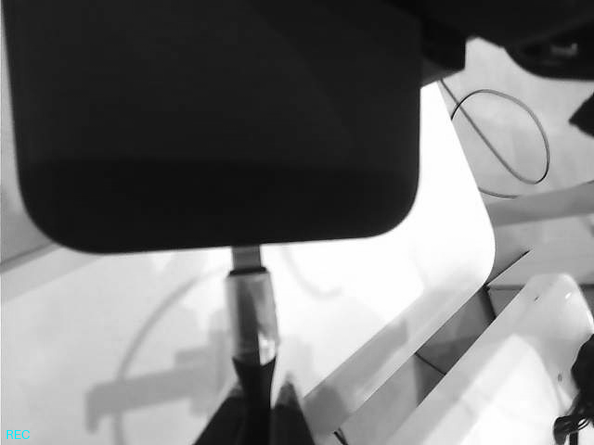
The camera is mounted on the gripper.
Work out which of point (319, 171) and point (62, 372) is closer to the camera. point (319, 171)
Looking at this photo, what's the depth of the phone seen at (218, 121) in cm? 6.3
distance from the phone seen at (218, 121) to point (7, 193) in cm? 17.1
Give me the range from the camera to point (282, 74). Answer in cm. 6.7
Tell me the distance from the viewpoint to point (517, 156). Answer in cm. 173.9
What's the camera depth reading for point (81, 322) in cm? 21.1
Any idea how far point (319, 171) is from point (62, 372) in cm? 19.5
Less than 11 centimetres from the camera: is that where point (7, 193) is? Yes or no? no
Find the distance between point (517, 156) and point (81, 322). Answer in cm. 184.6
